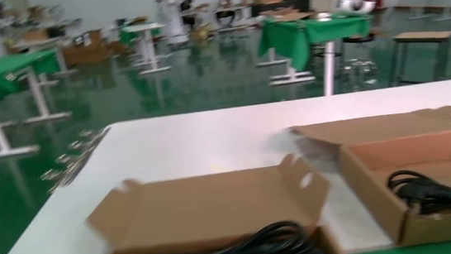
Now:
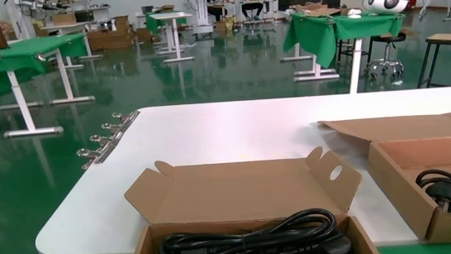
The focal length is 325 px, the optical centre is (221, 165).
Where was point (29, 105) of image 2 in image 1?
[2, 125]
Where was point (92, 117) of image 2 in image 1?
[69, 134]
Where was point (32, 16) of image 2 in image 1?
[1, 35]
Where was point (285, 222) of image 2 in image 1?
[254, 237]
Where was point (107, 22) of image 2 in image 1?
[80, 37]
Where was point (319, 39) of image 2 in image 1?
[291, 43]
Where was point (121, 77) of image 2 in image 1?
[97, 91]
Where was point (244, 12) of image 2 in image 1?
[217, 20]
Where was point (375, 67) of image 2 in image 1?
[347, 67]
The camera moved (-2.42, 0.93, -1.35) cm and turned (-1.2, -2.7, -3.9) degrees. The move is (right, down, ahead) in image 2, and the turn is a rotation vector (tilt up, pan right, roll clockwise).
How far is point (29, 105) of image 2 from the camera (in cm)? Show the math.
Match in image 1: (2, 125)
Lens distortion: small
Corrected for the turn = (2, 125) rotated by (1.2, 2.7, 3.9) degrees = (26, 105)
Parallax in x = 26 - 29 = -3 px, too small to triangulate
Estimated depth: about 346.7 cm
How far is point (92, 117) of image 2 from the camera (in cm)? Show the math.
Match in image 1: (69, 134)
Lens distortion: small
Corrected for the turn = (69, 134) rotated by (1.2, 2.7, 3.9) degrees = (90, 118)
Parallax in x = 90 - 92 = -2 px, too small to triangulate
Estimated depth: about 310.0 cm
